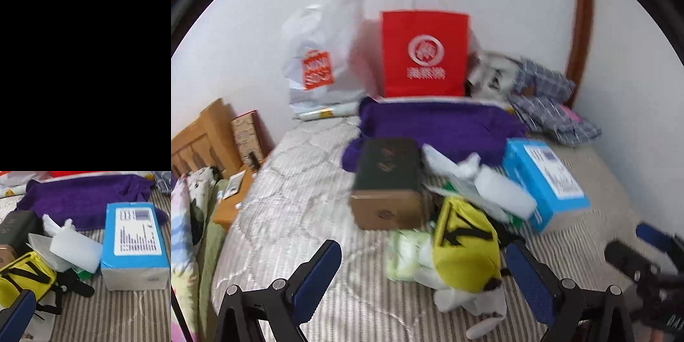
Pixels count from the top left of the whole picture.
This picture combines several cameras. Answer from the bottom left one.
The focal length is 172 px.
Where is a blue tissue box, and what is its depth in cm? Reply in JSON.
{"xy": [135, 244], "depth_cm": 23.9}
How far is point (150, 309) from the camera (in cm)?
22.8
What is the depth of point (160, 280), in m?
0.226
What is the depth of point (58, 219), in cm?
35.9
